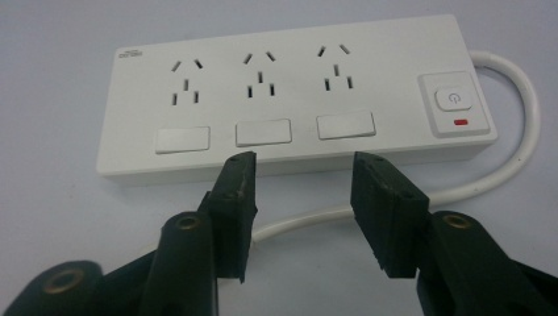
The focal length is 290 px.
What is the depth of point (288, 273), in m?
0.150
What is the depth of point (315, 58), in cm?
16.7
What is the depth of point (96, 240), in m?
0.164
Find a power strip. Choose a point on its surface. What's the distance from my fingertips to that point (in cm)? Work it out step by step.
Where the fingertips would meet: pixel (300, 179), depth ≈ 11.2 cm
Power strip: pixel (307, 95), depth ≈ 15.8 cm
Ahead = object depth − fingertip depth = 15.8 − 11.2 = 4.6 cm
Right of the fingertips ≈ 0.7 cm
Down from the fingertips ≈ -4.3 cm
Distance = √(ahead² + right² + down²) = √(4.6² + 0.7² + (-4.3)²) = 6.3 cm
